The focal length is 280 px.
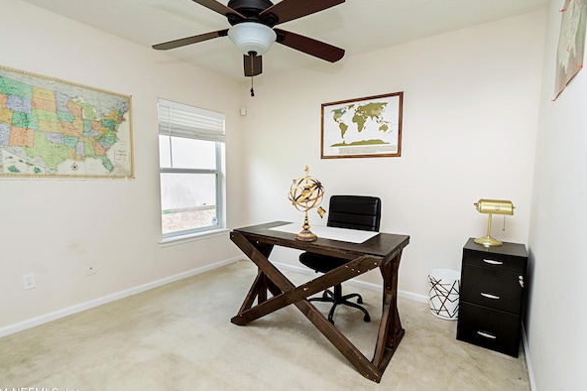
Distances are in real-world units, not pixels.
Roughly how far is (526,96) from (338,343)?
7.97ft

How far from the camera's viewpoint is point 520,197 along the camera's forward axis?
2.39 metres

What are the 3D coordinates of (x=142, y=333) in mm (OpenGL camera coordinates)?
(-1181, -1081, -2175)

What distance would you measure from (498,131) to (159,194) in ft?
11.0

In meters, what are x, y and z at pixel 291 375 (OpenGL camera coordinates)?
(-0.02, -1.12, -1.74)

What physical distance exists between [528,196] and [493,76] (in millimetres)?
1051

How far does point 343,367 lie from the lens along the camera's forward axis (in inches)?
71.5

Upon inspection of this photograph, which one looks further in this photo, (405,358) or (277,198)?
(277,198)

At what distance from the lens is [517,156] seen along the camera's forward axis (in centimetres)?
239

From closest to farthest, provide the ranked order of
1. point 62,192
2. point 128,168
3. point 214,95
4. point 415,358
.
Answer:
point 415,358 < point 62,192 < point 128,168 < point 214,95

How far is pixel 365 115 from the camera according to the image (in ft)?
10.1

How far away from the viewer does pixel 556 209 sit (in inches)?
57.6

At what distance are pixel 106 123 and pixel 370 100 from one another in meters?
2.64

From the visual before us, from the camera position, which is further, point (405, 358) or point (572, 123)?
point (405, 358)

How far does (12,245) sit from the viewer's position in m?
2.18

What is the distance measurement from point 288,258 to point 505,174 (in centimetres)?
254

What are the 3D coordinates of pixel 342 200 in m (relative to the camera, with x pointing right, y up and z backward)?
(0.47, -0.05, -2.70)

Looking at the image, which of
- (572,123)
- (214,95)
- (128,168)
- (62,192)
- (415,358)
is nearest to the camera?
(572,123)

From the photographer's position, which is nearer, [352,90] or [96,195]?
[96,195]

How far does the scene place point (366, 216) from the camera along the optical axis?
2524 mm

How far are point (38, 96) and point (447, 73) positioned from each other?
3516 millimetres

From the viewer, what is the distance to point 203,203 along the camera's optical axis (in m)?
3.73

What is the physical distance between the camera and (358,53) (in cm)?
307
